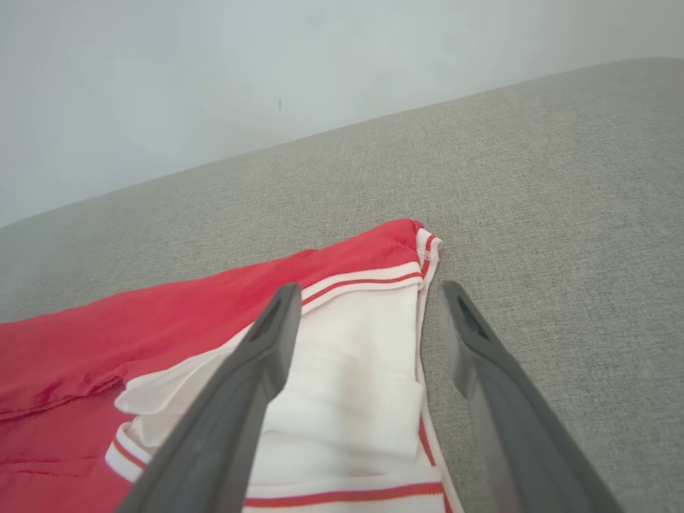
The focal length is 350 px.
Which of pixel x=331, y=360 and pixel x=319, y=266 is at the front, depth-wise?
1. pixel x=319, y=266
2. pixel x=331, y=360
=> 2
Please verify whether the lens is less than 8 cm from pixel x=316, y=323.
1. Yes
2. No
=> 2
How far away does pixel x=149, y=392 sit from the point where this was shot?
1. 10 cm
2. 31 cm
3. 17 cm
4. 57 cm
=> 3
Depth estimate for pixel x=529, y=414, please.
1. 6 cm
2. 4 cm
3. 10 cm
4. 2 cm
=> 1
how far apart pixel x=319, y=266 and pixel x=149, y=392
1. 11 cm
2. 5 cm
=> 1
